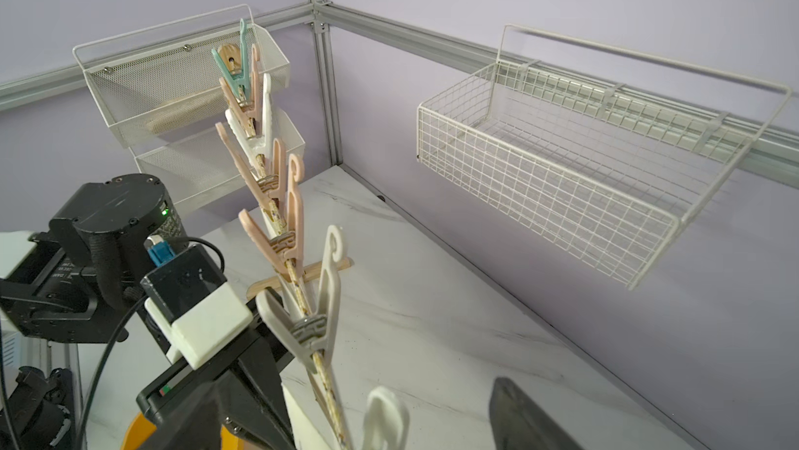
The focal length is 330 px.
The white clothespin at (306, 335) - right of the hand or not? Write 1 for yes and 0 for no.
0

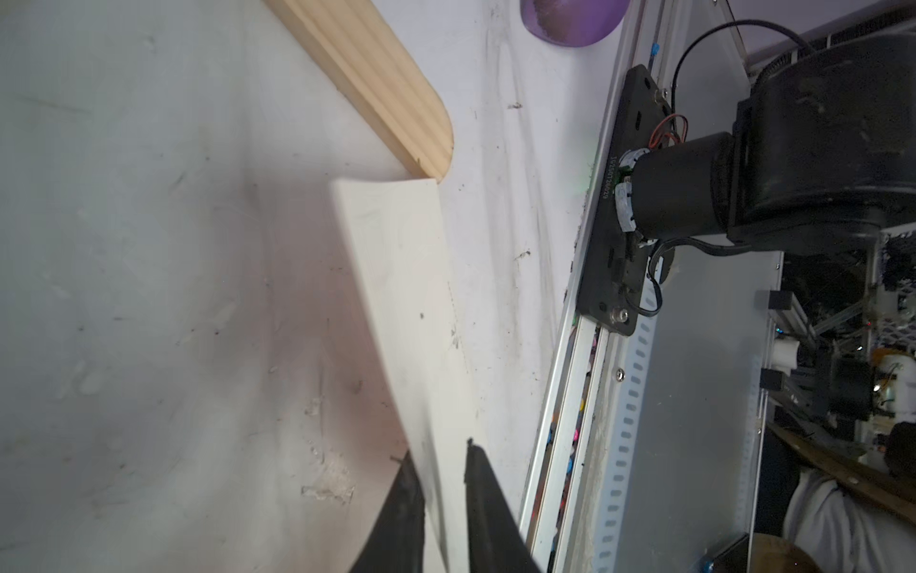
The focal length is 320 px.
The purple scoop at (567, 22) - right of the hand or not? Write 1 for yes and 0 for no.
1

